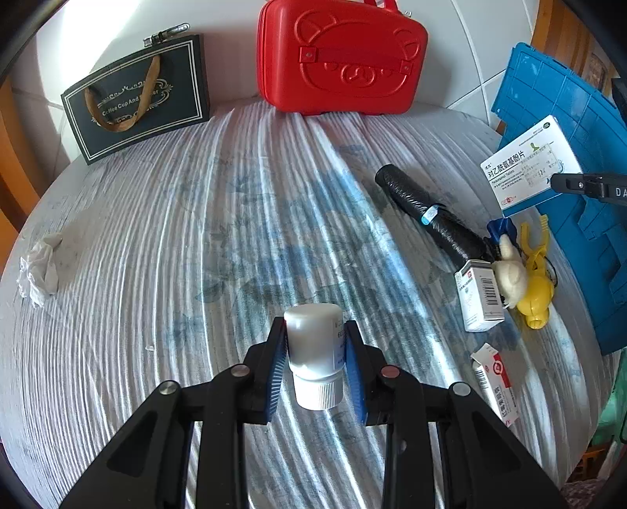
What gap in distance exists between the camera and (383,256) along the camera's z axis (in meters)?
0.219

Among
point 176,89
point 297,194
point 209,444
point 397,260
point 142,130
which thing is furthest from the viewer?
point 142,130

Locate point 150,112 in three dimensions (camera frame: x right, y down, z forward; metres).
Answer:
(-0.283, -0.267, 0.286)

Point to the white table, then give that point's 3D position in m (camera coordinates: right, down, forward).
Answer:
[157,255], at (-0.150, -0.010, 0.200)

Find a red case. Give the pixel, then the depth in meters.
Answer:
(339, 59), 0.272 meters

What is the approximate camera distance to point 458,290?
0.661ft

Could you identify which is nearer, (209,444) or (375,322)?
(209,444)

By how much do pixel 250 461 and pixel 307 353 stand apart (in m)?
0.106

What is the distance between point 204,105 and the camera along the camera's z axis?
331 millimetres

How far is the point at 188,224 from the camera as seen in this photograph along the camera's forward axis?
0.222 m

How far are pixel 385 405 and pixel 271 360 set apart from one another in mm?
44

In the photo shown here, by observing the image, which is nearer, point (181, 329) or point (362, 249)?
point (181, 329)

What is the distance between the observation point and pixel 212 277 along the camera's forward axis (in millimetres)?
192

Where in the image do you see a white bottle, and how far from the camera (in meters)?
(314, 345), 0.098 meters

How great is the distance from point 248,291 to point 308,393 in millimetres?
109

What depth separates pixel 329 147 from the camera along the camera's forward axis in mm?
305

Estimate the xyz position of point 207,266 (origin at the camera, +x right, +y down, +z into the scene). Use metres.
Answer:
(-0.091, 0.001, 0.197)

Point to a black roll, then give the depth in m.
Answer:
[427, 213], 0.221 m

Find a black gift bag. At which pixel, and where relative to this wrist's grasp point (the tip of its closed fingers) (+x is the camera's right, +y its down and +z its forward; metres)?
[137,104], offset (-0.295, -0.307, 0.126)

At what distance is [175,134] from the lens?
328 millimetres

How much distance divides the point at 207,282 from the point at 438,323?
0.200 m

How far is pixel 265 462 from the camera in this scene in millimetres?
120

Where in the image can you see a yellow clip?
[537,282]
